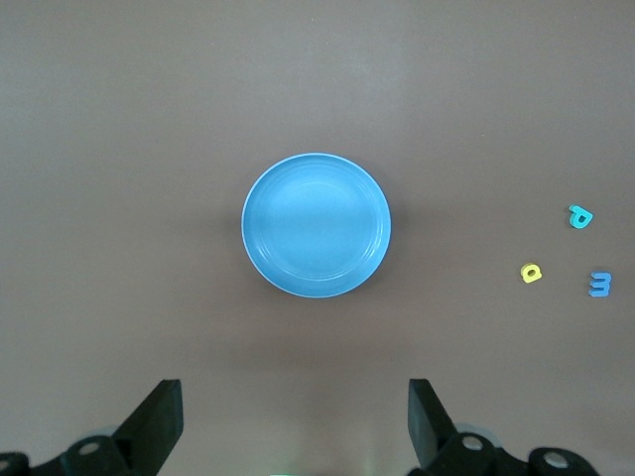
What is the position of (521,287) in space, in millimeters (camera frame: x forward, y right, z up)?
(550, 289, -64)

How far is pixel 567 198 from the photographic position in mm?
516

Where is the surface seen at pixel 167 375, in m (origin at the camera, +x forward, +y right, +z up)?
(0.597, -0.239, -0.208)

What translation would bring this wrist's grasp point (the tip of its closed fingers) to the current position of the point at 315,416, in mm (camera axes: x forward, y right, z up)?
(448, 1, -216)

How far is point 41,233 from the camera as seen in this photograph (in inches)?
21.25

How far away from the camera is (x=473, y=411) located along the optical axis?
0.60 meters

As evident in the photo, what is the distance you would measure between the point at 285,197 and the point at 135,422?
41.5 centimetres

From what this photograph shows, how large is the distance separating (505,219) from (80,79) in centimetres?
58.8

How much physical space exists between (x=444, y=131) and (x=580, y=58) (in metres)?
0.18

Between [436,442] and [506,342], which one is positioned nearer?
[436,442]

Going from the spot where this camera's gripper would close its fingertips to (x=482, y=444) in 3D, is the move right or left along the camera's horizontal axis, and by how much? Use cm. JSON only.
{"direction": "right", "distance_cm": 5.4}

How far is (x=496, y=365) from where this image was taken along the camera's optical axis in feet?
1.92

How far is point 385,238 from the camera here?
511 millimetres

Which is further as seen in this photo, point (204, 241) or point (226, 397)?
point (226, 397)

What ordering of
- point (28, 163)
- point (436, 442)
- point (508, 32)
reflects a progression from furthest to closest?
point (28, 163) > point (508, 32) > point (436, 442)

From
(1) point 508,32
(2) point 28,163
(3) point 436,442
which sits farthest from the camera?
(2) point 28,163

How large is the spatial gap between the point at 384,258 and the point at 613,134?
0.34 m

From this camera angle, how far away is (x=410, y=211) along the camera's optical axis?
525mm

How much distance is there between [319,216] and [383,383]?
281 millimetres

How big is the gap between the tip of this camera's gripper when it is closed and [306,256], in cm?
37.4

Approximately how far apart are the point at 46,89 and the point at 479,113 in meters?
0.56

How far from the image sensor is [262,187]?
502mm

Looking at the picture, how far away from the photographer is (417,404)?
0.14 m

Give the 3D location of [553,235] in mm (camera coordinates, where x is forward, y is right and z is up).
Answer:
(530, 323, 10)

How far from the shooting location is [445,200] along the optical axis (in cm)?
52.0

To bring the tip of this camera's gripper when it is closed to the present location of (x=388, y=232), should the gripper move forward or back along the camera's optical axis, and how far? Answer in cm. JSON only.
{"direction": "forward", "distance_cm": 34.4}

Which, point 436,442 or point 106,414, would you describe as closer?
point 436,442
